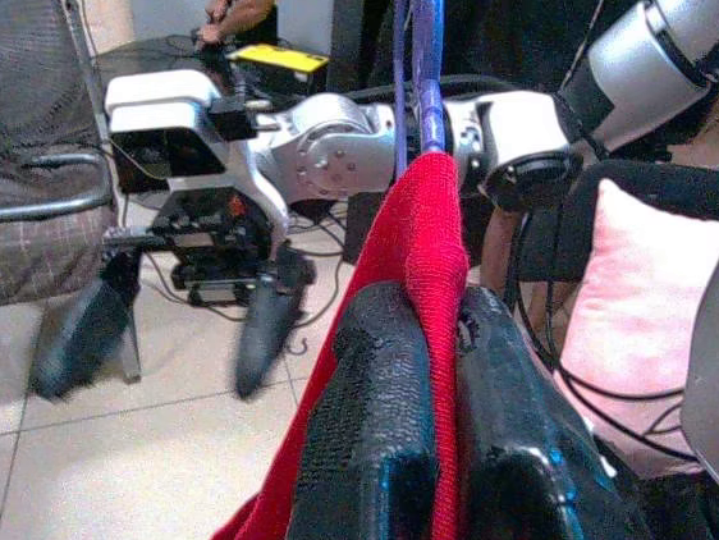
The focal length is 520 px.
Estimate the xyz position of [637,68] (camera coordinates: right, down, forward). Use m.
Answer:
(0.154, -0.111, 0.278)

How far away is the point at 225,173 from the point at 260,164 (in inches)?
1.31

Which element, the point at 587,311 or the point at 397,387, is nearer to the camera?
the point at 397,387

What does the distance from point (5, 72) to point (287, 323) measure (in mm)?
994

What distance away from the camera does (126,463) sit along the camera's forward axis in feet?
3.353

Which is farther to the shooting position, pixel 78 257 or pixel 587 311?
pixel 78 257

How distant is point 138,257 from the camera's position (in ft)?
0.894

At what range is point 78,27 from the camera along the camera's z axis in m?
0.972

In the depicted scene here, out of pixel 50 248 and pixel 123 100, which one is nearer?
pixel 123 100

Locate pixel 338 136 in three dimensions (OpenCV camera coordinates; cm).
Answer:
(-1.2, -7.5, 29.5)

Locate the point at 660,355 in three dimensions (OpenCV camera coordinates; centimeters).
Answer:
(37.2, 10.5, 62.2)

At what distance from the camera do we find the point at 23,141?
3.539 ft

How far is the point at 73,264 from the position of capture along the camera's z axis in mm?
970

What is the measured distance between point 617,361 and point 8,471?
1.073 metres

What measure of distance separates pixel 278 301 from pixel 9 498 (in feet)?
3.321

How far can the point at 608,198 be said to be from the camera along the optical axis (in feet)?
2.279

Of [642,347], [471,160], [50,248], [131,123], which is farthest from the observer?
[50,248]

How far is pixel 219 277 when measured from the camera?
0.284 meters

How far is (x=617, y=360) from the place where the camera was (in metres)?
0.647

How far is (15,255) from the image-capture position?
923mm

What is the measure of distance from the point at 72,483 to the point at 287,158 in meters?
0.965

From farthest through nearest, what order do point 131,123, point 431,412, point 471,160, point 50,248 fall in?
point 50,248
point 471,160
point 131,123
point 431,412

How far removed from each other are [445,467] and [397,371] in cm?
1.4
